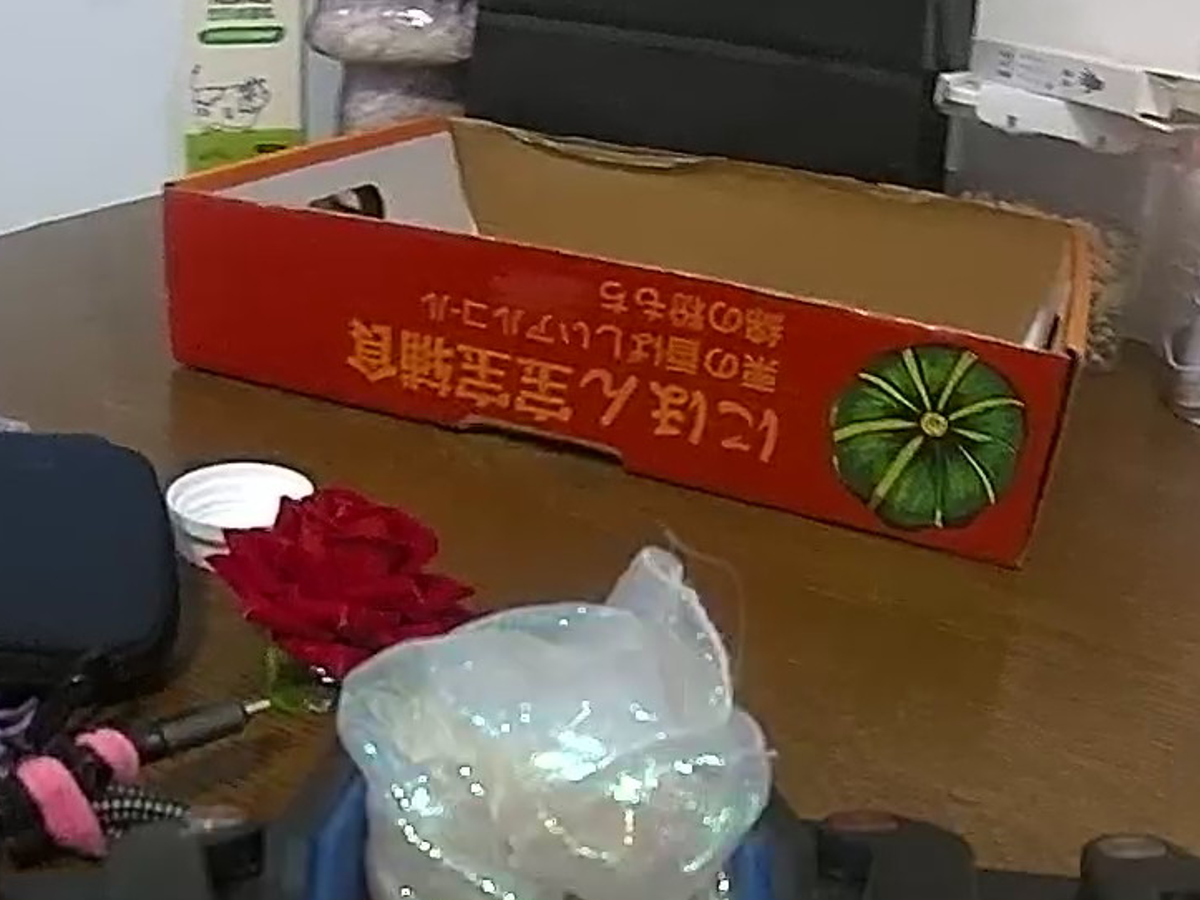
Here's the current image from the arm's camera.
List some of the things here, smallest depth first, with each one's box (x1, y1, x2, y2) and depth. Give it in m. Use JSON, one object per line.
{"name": "red rose", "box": [211, 488, 473, 681], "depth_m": 0.276}
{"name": "white round lid", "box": [166, 462, 315, 536], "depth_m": 0.330}
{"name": "red cardboard box", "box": [164, 120, 1089, 563], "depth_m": 0.344}

